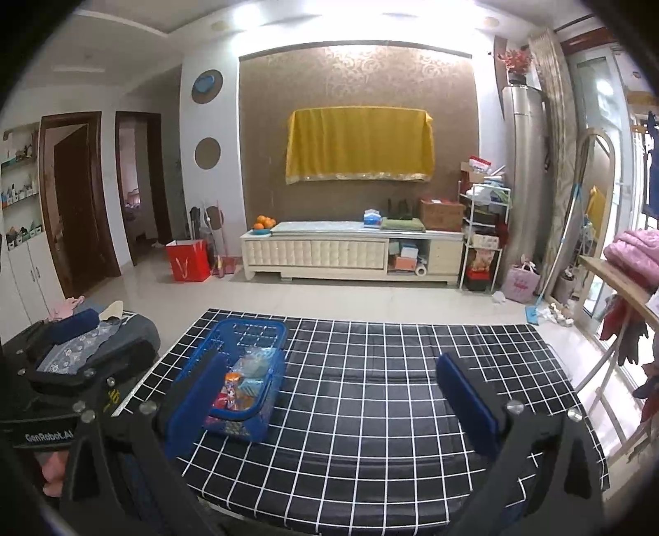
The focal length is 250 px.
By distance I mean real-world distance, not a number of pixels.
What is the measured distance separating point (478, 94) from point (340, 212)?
168.0 centimetres

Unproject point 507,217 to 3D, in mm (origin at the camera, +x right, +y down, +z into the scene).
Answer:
(1299, -460, 1487)

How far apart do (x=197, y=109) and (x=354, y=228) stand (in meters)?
1.907

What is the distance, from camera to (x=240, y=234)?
7.441 ft

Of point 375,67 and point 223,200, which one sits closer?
point 375,67

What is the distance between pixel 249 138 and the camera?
188.4cm

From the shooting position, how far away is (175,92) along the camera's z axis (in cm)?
226.8

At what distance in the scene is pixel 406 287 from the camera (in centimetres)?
186.0

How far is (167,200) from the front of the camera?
3006 millimetres

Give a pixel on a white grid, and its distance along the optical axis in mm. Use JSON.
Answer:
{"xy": [370, 391], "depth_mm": 508}

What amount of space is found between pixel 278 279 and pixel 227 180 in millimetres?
1035

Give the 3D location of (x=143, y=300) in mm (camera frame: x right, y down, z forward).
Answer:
(-1628, 177, 1755)

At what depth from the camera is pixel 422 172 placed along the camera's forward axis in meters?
1.763

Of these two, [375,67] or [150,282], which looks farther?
[150,282]

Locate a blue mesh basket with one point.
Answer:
(263, 330)

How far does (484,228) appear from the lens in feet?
5.178

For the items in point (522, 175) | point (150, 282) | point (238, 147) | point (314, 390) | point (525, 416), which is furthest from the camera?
point (150, 282)

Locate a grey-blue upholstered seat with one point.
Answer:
(86,342)

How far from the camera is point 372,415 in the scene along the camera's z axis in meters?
0.450

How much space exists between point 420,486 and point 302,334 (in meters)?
0.508
